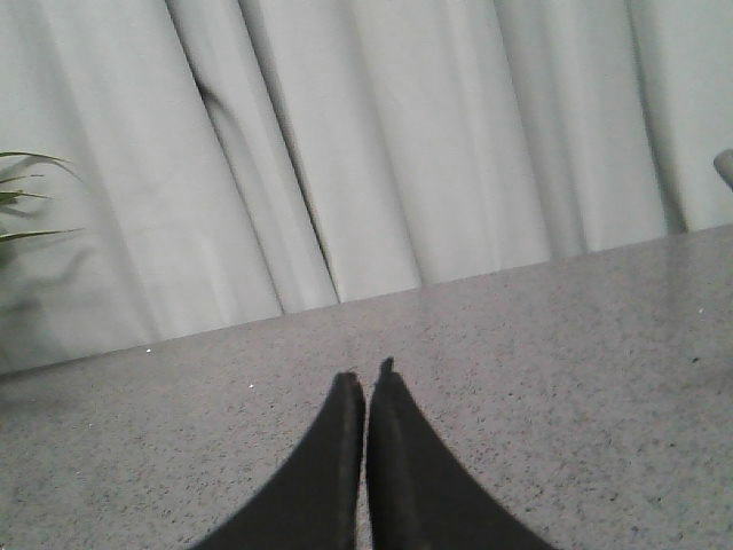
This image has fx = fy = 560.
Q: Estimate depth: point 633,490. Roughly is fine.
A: 12 inches.
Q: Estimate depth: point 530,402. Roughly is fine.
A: 16 inches.
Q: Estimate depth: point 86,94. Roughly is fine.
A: 26 inches.
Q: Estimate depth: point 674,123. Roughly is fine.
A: 25 inches.
